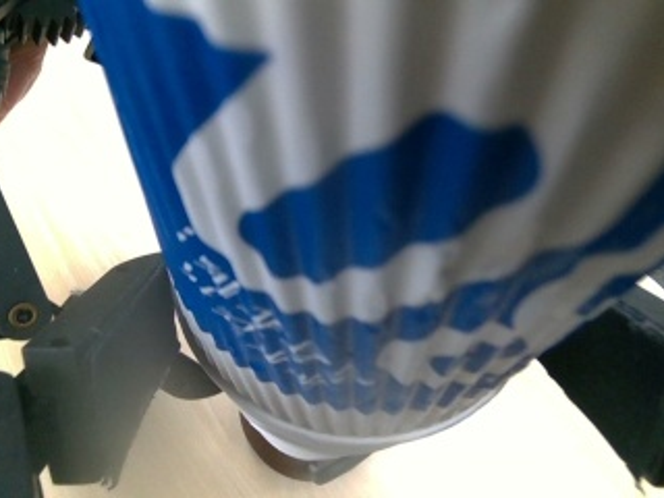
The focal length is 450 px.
How far do you reckon the spot at (660,476) is from the spot at (287,463)?
1: 18.6 centimetres
2: 27.4 centimetres
Answer: 2
Give the depth of the spot at (660,476) relative to the camera.
1: 7.1 centimetres
2: 12.5 centimetres
3: 4.0 centimetres
Answer: 1
How far off is the spot at (656,328) from the spot at (245,434)?
1: 16.1 centimetres
2: 4.5 centimetres
3: 8.5 centimetres
4: 30.5 centimetres
Answer: 4
Distance of the spot at (81,98) from the lens?
1: 45.5 centimetres
2: 162.3 centimetres
3: 24.1 centimetres
4: 85.9 centimetres
Answer: 1
Next: the spot at (245,434) or the spot at (88,167), which is closer to the camera?
1: the spot at (88,167)
2: the spot at (245,434)
Answer: 2
depth check: the spot at (397,474) vs the spot at (656,328), which is farther
1: the spot at (397,474)
2: the spot at (656,328)
Answer: 1
So how far is the spot at (88,167) from the spot at (397,474)?
1: 20.1 centimetres
2: 38.1 centimetres
3: 10.6 centimetres
4: 72.3 centimetres
Answer: 2
Quick one: depth of the spot at (287,463)?
1: 30.8 centimetres
2: 14.1 centimetres
3: 20.8 centimetres
Answer: 1
